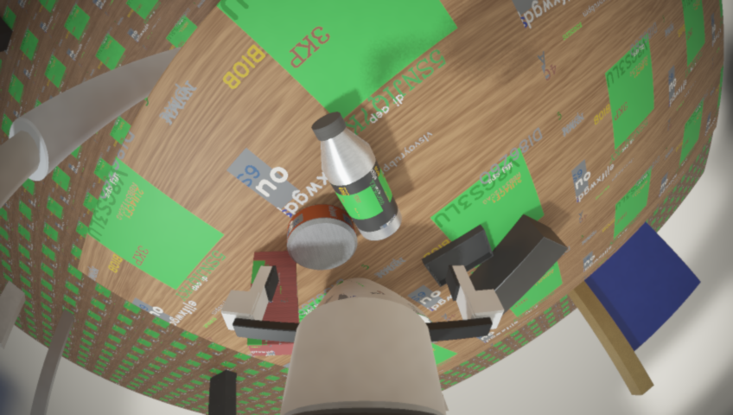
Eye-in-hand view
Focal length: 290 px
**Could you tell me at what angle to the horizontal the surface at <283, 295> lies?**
90°.

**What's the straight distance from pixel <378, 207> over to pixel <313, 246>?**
94 mm.

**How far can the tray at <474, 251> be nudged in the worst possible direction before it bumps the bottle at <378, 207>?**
129 mm.

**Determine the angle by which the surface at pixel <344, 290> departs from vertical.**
33°.

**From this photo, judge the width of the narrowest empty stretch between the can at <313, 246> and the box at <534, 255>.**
258 mm.

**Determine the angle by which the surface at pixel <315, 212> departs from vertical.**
0°.

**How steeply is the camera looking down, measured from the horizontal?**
52°.

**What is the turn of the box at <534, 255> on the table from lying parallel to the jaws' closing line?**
63°.

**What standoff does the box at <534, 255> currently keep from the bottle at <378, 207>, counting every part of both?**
230 mm.

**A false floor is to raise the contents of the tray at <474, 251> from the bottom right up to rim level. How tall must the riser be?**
10 mm.

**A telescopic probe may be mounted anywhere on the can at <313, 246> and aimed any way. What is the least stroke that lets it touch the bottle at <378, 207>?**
5 mm.

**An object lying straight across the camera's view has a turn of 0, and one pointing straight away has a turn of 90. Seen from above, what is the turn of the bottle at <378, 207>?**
67°.

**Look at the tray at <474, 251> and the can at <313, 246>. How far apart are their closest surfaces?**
129 mm.

